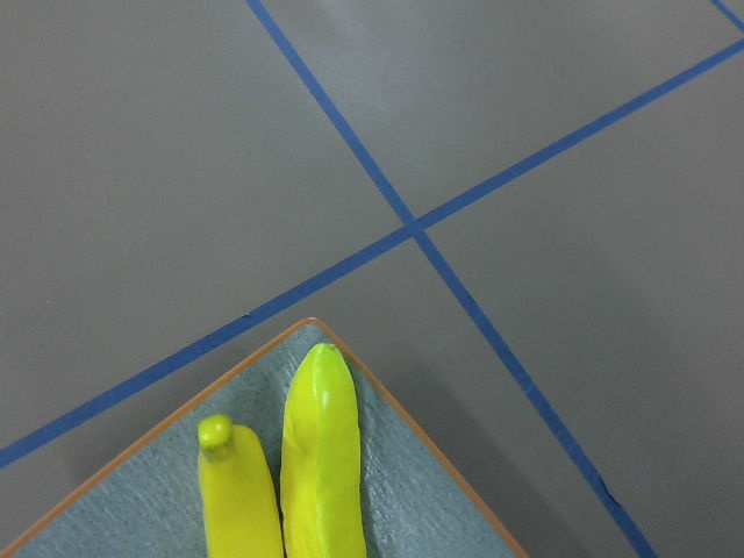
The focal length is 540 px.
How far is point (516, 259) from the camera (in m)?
0.398
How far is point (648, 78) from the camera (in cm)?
47.8
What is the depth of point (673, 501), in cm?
35.4
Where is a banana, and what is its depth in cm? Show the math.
Position in the image: (238, 499)
Opposite edges: (201, 491), (273, 483)
Span in pixels = √((273 - 201)² + (491 - 483)²) = 72 px
True span ≈ 3.3 cm
Distance from the camera = focal length · true span / span in pixels = 540 · 3.3 / 72 = 24.8 cm
